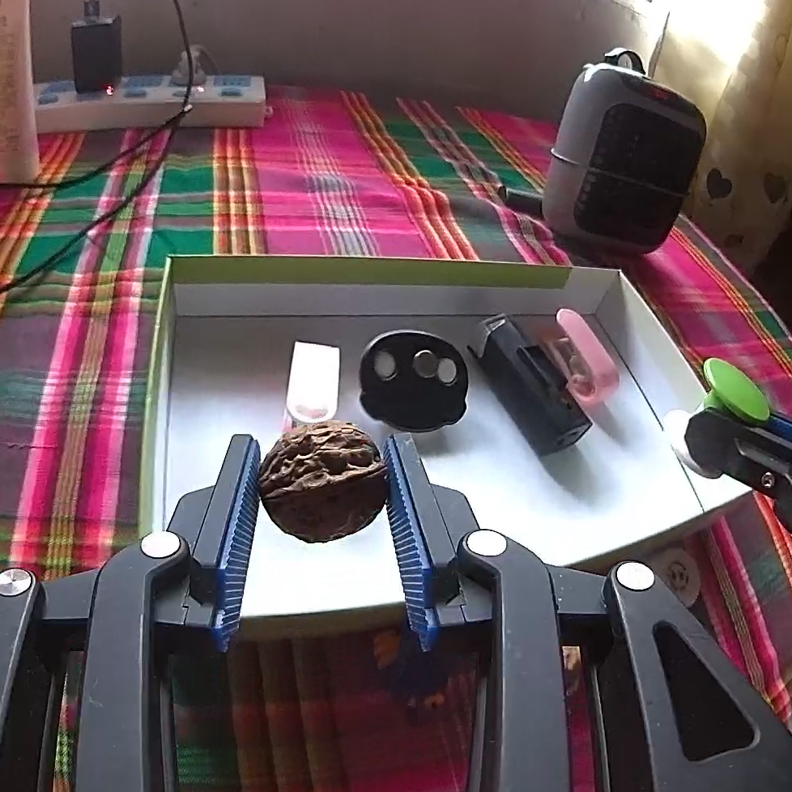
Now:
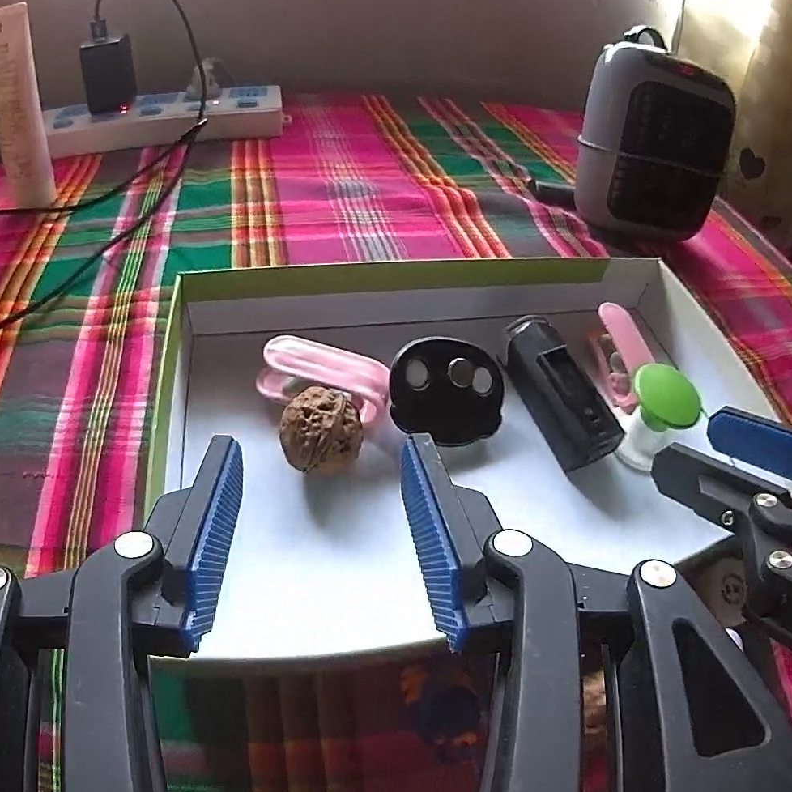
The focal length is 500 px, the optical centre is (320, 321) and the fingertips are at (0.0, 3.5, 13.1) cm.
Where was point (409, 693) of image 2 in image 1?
[381, 658]
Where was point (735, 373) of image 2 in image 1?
[685, 381]
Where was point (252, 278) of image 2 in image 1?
[237, 264]
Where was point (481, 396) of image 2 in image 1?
[445, 385]
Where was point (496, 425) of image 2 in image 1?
[461, 413]
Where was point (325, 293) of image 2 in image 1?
[306, 283]
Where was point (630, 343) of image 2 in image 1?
[588, 347]
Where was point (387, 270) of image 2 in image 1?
[364, 265]
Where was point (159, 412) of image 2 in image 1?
[152, 391]
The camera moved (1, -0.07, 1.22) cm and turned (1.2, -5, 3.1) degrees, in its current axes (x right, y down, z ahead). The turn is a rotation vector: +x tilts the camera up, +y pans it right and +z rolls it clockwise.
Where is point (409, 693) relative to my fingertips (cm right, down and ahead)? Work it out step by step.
Match in image 1: (381, 658)
Lens distortion: too large to triangulate
Depth ≈ 11.0 cm
Right of the camera ≈ 2.5 cm
Down from the camera ≈ 10.4 cm
Offset = (right, down, depth) − fingertips = (2.5, 10.4, 11.0) − (0.0, 3.5, 13.1) = (2.5, 6.9, -2.1) cm
Between the fingers? no
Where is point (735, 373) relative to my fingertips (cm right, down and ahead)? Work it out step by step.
Match in image 1: (685, 381)
Lens distortion: too large to triangulate
Depth ≈ 16.7 cm
Right of the camera ≈ 18.7 cm
Down from the camera ≈ 2.4 cm
Offset = (right, down, depth) − fingertips = (18.7, 2.4, 16.7) − (0.0, 3.5, 13.1) = (18.7, -1.1, 3.6) cm
Between the fingers? no
